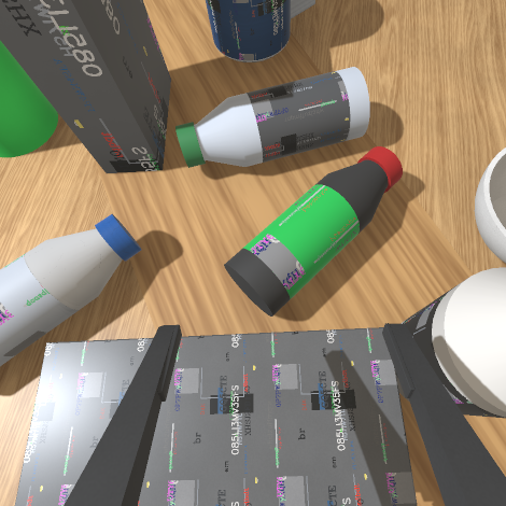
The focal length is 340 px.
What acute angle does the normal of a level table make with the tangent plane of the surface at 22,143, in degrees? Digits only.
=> 1
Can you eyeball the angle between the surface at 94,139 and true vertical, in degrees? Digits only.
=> 0
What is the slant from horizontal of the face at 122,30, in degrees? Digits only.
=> 90
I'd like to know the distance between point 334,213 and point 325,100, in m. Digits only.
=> 0.09
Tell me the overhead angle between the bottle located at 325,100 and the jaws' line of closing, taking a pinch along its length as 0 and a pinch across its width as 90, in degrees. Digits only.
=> 15
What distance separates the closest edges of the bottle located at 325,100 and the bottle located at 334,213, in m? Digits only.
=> 0.02
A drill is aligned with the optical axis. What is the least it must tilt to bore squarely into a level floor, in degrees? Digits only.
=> 25
